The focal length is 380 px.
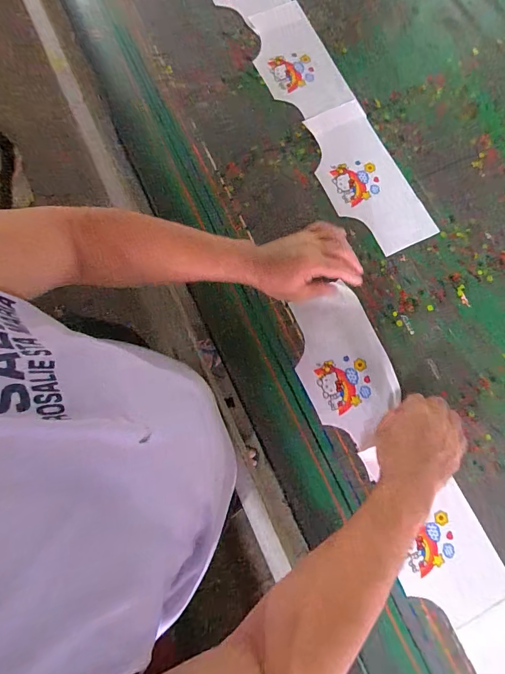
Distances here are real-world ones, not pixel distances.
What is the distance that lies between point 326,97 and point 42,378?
640 mm

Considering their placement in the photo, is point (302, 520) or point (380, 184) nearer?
point (302, 520)

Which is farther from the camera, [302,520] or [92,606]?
[302,520]

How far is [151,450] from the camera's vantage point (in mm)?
360

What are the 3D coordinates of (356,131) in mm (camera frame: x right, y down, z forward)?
(184, -360, 628)

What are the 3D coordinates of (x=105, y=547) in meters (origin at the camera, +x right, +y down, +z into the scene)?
(-0.100, 0.144, 0.283)

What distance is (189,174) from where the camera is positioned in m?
0.64

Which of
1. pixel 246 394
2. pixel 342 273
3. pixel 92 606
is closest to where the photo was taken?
pixel 92 606

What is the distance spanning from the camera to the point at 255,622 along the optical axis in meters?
0.39

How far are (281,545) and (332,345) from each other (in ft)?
0.95

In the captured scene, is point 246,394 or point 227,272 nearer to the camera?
point 227,272

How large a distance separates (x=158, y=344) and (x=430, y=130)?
1.879 ft

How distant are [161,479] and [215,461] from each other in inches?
3.95

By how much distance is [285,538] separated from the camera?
55.1 centimetres

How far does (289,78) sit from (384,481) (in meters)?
0.67

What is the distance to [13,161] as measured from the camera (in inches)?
63.09

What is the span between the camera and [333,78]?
0.65 m

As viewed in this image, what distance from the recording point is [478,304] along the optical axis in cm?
57.6

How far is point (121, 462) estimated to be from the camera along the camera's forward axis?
325mm

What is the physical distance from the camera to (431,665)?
0.51 metres

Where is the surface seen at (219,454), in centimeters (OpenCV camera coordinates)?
(-3.6, 13.6, 46.2)

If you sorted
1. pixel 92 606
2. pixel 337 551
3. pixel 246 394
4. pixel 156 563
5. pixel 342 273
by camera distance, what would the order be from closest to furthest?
pixel 92 606
pixel 156 563
pixel 337 551
pixel 342 273
pixel 246 394

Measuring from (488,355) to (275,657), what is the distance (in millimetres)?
473
